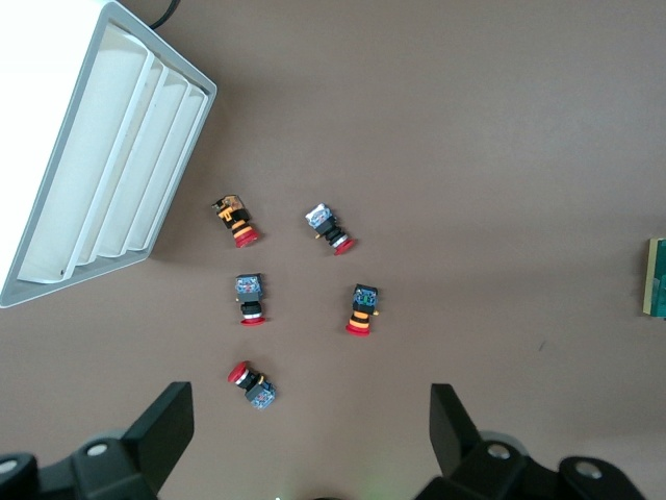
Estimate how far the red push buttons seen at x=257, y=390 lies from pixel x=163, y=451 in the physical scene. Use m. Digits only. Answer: 0.546
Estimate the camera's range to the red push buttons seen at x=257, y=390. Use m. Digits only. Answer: 0.646
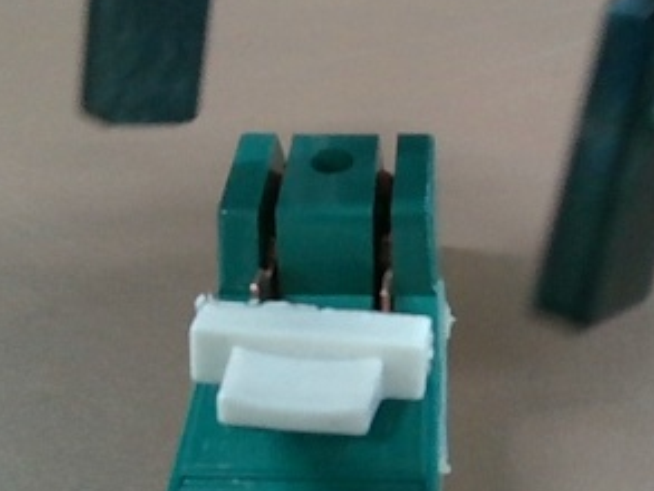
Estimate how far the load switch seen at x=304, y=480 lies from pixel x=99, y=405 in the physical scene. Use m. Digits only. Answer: 0.076
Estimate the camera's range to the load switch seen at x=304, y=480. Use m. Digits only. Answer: 0.134
